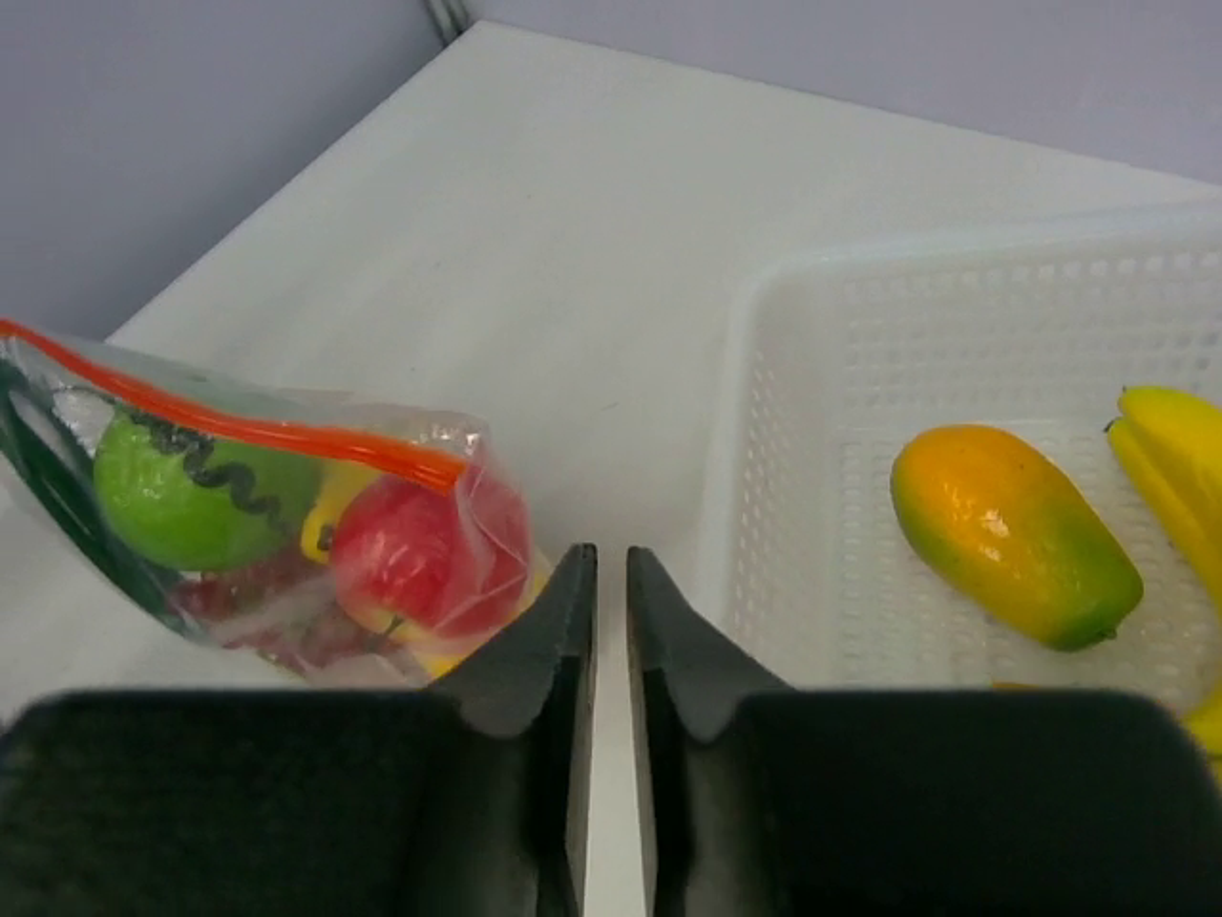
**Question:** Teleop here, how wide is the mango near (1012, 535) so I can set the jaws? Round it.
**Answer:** roughly 0.06 m

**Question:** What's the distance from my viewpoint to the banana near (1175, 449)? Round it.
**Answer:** roughly 0.30 m

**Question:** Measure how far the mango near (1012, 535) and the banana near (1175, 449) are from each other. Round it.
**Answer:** roughly 0.08 m

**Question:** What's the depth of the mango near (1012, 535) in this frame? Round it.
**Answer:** roughly 0.29 m

